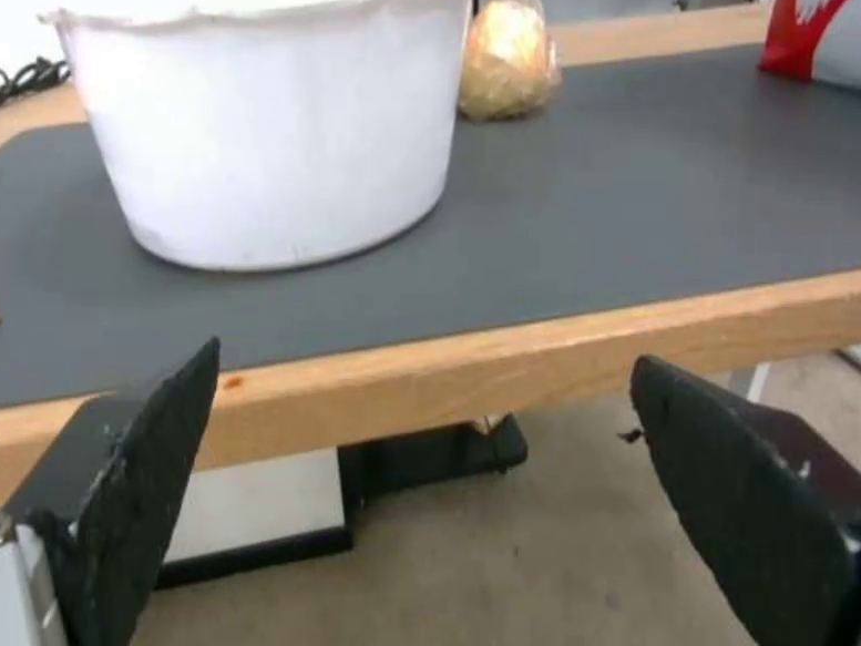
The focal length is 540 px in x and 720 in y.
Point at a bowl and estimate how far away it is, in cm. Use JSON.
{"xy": [272, 118], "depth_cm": 22.9}
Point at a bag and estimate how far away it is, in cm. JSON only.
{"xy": [848, 18], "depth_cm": 40.3}
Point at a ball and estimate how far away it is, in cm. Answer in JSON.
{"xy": [508, 54], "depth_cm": 40.9}
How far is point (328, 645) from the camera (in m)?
1.00
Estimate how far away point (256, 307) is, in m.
0.24
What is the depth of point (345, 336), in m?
0.22
